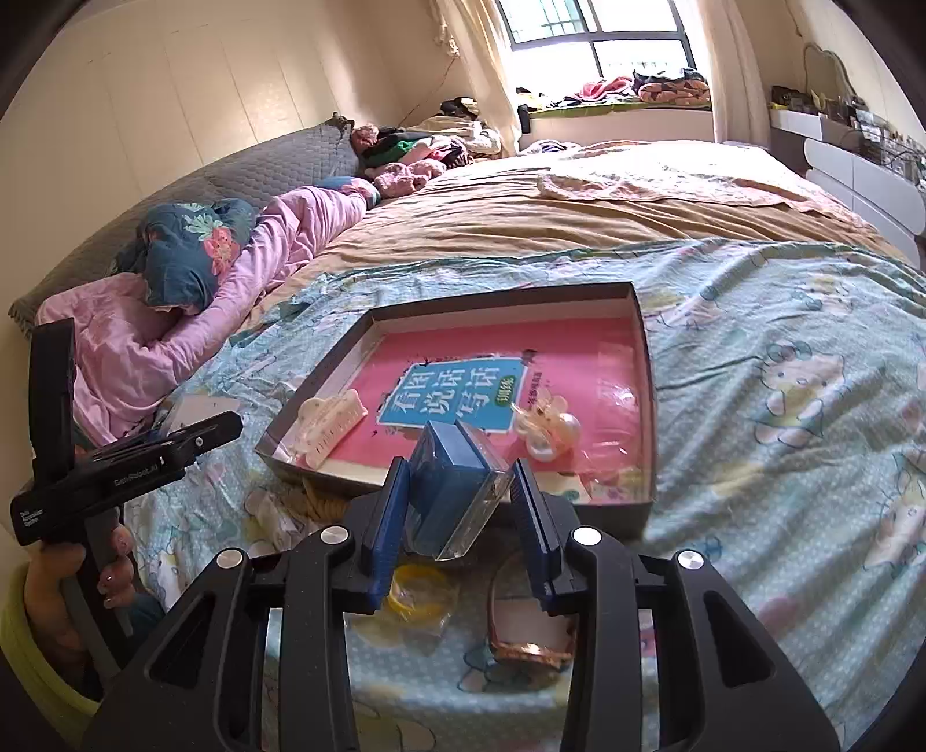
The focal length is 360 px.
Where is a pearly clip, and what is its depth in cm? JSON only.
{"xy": [547, 428], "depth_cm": 21.5}
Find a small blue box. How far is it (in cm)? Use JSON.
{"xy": [455, 480], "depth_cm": 10.5}
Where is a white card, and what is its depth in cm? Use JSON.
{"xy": [203, 408], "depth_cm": 20.3}
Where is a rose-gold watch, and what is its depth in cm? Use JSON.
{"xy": [530, 648], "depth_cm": 12.2}
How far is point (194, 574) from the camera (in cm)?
20.8
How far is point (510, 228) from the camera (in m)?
0.61
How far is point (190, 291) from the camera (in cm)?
54.0
